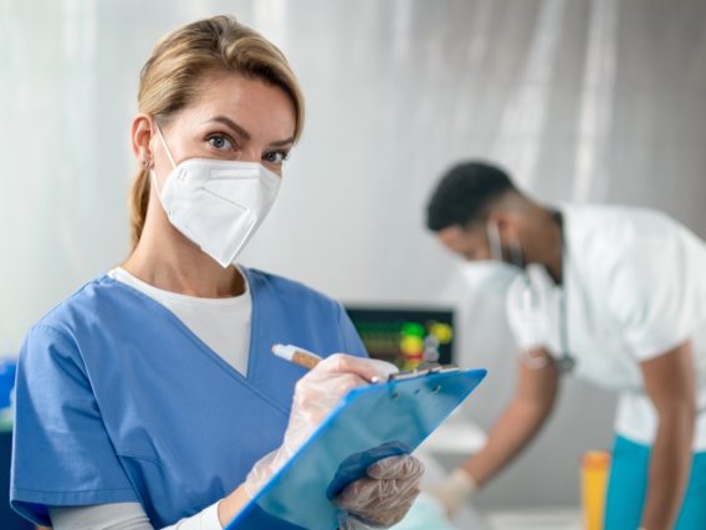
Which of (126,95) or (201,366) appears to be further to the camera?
(126,95)

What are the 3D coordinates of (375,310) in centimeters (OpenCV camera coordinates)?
(8, 15, 301)

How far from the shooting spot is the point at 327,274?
3212mm

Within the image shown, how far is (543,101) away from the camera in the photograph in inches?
132

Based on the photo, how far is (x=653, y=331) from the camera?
184 centimetres

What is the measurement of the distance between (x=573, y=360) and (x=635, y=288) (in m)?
0.31

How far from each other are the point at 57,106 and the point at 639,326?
6.53 ft

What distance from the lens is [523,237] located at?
2116 millimetres

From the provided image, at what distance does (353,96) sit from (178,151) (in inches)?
86.5

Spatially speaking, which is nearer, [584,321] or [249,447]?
[249,447]

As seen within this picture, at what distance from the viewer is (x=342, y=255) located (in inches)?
127

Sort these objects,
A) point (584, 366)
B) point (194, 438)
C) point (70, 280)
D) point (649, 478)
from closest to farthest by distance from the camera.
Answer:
1. point (194, 438)
2. point (649, 478)
3. point (584, 366)
4. point (70, 280)

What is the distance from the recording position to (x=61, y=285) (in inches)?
116

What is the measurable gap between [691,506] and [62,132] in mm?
2173

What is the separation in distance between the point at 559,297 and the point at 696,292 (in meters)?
0.31

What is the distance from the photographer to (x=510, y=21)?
3.32 metres

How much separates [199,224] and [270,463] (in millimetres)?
313

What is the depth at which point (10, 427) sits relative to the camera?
6.71 ft

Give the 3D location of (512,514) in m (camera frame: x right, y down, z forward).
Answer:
(0.62, 0.97, 3.47)

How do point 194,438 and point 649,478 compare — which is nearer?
point 194,438

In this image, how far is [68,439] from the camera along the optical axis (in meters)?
0.93

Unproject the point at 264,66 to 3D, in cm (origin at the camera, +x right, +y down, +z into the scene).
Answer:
(-10, -23, 105)

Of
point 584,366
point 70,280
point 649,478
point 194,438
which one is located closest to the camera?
point 194,438
